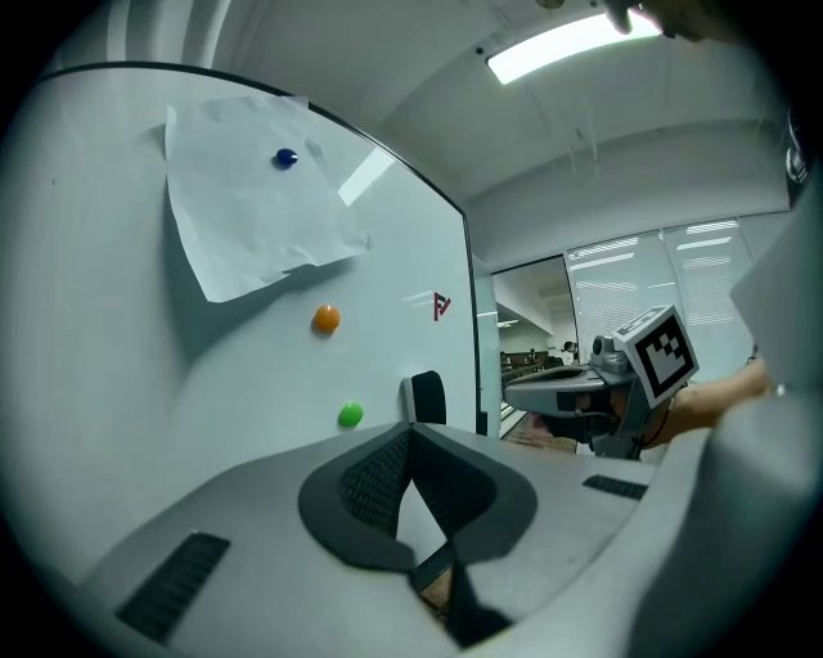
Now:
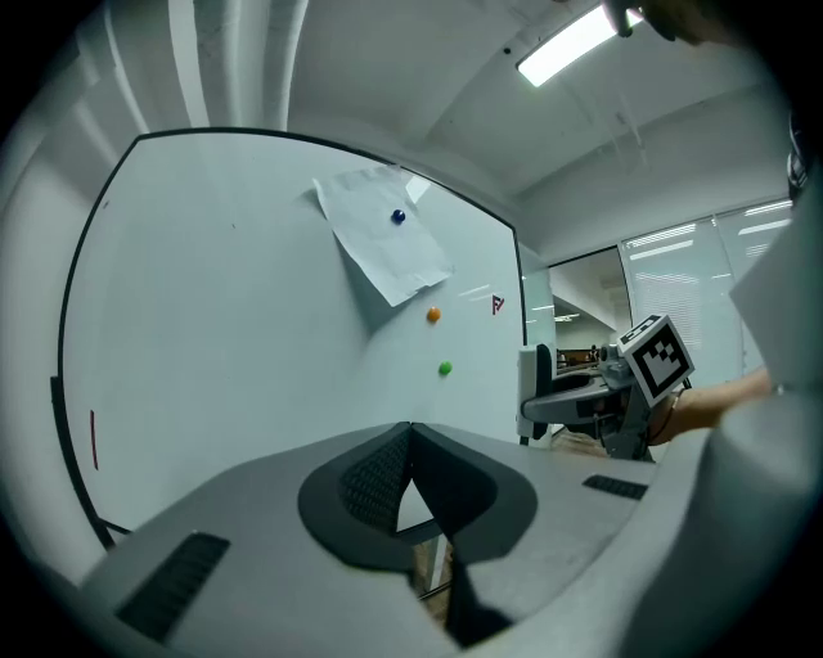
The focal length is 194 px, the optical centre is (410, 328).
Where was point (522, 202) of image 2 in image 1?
[473, 206]
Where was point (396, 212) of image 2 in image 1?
[283, 153]
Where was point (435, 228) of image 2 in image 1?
[348, 184]
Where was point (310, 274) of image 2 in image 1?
[115, 248]
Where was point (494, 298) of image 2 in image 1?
[437, 298]
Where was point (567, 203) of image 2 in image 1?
[516, 211]
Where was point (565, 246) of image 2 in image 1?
[511, 252]
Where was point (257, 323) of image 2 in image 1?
out of view
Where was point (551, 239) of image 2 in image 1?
[497, 246]
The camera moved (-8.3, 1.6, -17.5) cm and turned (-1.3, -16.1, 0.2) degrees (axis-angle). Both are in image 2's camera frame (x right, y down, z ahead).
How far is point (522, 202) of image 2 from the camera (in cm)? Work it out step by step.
In image 1: (473, 206)
Lens distortion: too large to triangulate
Depth ≈ 222.8 cm
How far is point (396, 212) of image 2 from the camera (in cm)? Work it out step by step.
In image 1: (283, 153)
Lens distortion: too large to triangulate
Depth ≈ 38.4 cm
